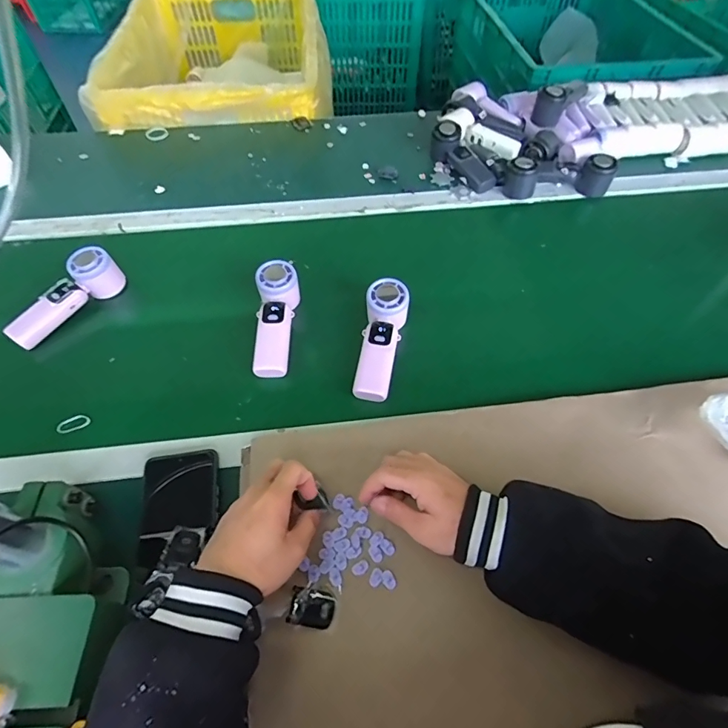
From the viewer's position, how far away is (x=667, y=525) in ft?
1.27

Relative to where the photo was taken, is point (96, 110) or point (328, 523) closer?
point (328, 523)

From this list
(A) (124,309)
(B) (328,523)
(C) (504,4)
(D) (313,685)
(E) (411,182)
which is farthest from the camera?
(C) (504,4)

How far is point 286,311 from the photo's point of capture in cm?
58.3

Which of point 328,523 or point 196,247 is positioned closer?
point 328,523

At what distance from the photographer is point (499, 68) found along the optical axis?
1.11m

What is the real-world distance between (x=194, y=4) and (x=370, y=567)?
1.52 m

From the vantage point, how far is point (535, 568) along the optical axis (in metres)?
0.39

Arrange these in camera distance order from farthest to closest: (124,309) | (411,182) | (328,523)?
1. (411,182)
2. (124,309)
3. (328,523)

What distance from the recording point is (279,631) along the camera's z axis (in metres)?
0.38

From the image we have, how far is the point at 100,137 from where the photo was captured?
0.88m

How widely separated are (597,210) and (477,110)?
1.018 ft

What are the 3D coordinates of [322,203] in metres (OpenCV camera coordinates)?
(-0.073, -0.282, 0.753)

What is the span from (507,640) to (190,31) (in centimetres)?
163.2

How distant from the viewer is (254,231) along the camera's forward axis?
0.71 meters

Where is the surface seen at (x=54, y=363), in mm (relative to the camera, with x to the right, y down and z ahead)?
(-425, -1, 589)

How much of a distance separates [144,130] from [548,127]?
0.81 meters

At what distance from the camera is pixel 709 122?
0.82 meters

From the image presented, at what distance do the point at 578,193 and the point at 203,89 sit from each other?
73.8cm

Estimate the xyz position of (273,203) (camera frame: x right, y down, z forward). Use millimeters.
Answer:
(-159, -281, 750)

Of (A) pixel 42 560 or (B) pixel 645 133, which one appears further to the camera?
(B) pixel 645 133

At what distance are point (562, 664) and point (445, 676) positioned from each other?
0.317 ft

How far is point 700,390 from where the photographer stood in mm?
519
